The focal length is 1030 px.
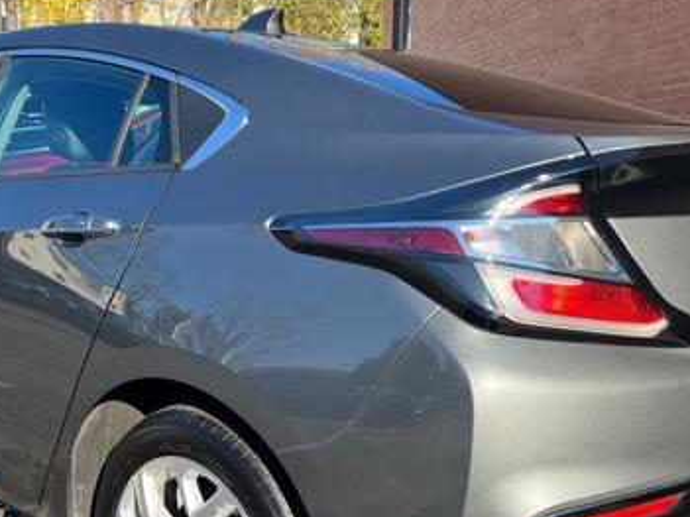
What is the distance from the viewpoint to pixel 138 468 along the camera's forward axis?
231cm

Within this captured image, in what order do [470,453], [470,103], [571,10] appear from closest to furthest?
1. [470,453]
2. [470,103]
3. [571,10]

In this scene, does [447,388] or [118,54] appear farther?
[118,54]

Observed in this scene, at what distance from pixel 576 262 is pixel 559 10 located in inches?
324

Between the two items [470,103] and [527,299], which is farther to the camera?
[470,103]

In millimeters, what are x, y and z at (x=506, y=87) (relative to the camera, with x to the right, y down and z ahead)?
(405, -429, 2638)

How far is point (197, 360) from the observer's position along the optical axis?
2.12 meters

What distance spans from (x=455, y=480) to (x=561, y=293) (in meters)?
0.38

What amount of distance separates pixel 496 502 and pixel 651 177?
0.69m

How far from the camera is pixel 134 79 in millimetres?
2646

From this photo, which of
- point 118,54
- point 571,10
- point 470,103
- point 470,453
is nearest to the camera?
point 470,453

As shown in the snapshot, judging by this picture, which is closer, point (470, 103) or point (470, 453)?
point (470, 453)

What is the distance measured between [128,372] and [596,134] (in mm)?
1116

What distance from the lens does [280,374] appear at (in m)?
1.99

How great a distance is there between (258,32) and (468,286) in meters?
1.47

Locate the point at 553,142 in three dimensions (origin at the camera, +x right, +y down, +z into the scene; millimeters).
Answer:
(391, -216, 1967)

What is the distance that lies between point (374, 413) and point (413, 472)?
0.42 feet

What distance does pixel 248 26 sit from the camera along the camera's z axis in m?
3.11

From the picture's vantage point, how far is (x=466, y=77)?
105 inches

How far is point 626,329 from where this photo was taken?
1.90m

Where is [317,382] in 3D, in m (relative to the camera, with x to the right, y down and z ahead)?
(-0.05, 0.24, 1.94)

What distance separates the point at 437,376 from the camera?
181cm

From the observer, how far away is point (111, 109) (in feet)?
8.83
